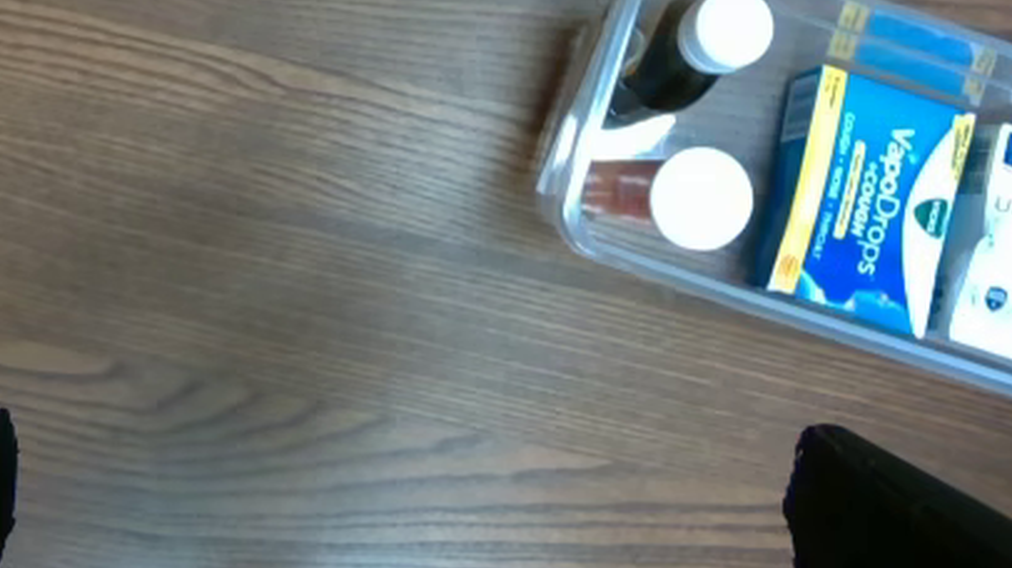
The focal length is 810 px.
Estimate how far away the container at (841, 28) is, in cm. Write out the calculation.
Real span ≈ 14.6 cm
Opposite edges: (850, 346), (953, 26)
Span in the image = √((953 - 850)² + (346 - 26)²) = 336 px
Depth = focal length · real span / span in the image = 810 · 14.6 / 336 = 35.2 cm
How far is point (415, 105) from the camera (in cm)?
40.6
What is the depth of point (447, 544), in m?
0.40
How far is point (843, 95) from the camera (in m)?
0.38
